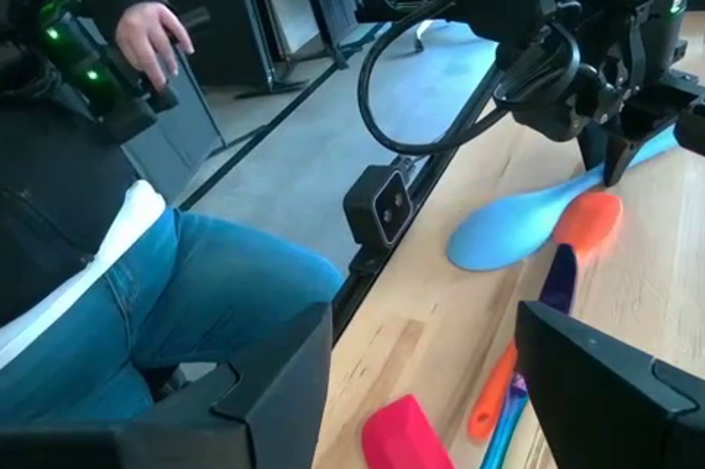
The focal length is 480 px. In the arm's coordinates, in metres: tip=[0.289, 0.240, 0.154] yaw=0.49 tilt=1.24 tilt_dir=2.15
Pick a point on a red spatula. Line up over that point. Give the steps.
Red spatula: at (407, 441)
Going straight down, the gripper lands: below the image
Error right in the image ≈ -0.038 m
Error up in the image ≈ 0.048 m
Image right, in the arm's axes = (cos(yaw), sin(yaw)) = (cos(0.49), sin(0.49)) = (0.882, 0.471)
Image up, in the arm's axes = (-sin(yaw), cos(yaw)) = (-0.471, 0.882)
Move = error right · image right + error up · image up = -0.038 · (0.882, 0.471) + 0.048 · (-0.471, 0.882) = (-0.056, 0.024) m
Target = tip + move = (0.289, 0.240) + (-0.056, 0.024) = (0.233, 0.264) m
Distance to move = √((-0.056)² + 0.024²) = 0.061 m
Already lined up (within 0.02 m)? 0.061 ≥ 0.02, so no
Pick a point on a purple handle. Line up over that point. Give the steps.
Purple handle: at (562, 272)
Going straight down, the gripper lands: below the image
Error right in the image ≈ 0.067 m
Error up in the image ≈ 0.147 m
Image right, in the arm's axes = (cos(yaw), sin(yaw)) = (cos(0.49), sin(0.49)) = (0.882, 0.471)
Image up, in the arm's axes = (-sin(yaw), cos(yaw)) = (-0.471, 0.882)
Move = error right · image right + error up · image up = 0.067 · (0.882, 0.471) + 0.147 · (-0.471, 0.882) = (-0.010, 0.161) m
Target = tip + move = (0.289, 0.240) + (-0.010, 0.161) = (0.279, 0.401) m
Distance to move = √((-0.010)² + 0.161²) = 0.161 m
Already lined up (within 0.02 m)? 0.161 ≥ 0.02, so no
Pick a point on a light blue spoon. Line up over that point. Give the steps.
Light blue spoon: at (508, 235)
Going straight down, the gripper lands: below the image
Error right in the image ≈ 0.041 m
Error up in the image ≈ 0.187 m
Image right, in the arm's axes = (cos(yaw), sin(yaw)) = (cos(0.49), sin(0.49)) = (0.882, 0.471)
Image up, in the arm's axes = (-sin(yaw), cos(yaw)) = (-0.471, 0.882)
Move = error right · image right + error up · image up = 0.041 · (0.882, 0.471) + 0.187 · (-0.471, 0.882) = (-0.052, 0.184) m
Target = tip + move = (0.289, 0.240) + (-0.052, 0.184) = (0.237, 0.424) m
Distance to move = √((-0.052)² + 0.184²) = 0.191 m
Already lined up (within 0.02 m)? 0.191 ≥ 0.02, so no
